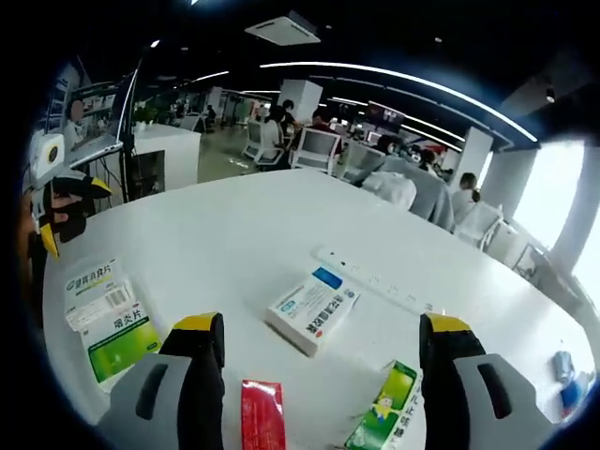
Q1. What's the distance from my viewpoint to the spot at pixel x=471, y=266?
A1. ~53.6 centimetres

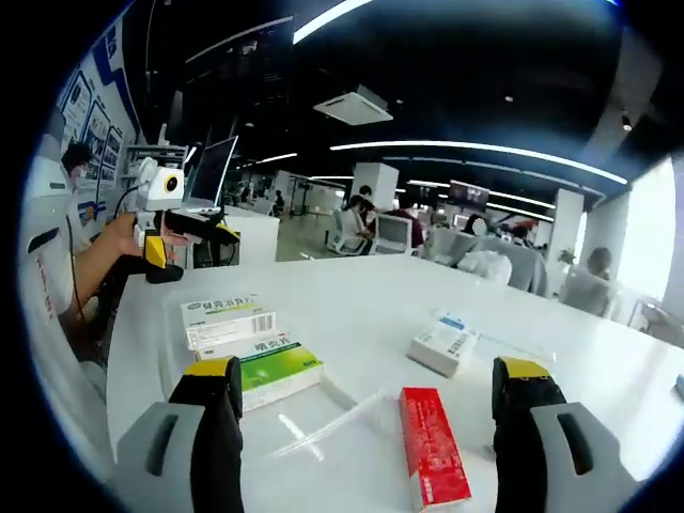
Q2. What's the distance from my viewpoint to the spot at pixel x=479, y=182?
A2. ~494.6 centimetres

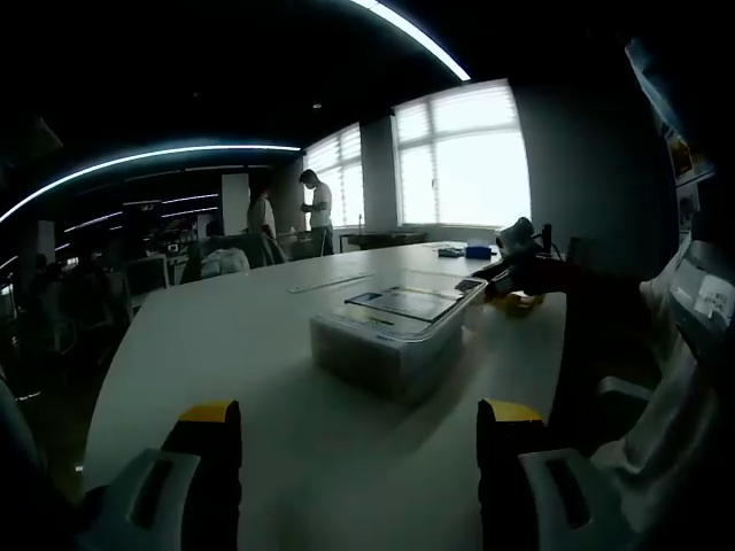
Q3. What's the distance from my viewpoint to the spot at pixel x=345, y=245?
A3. ~411.2 centimetres

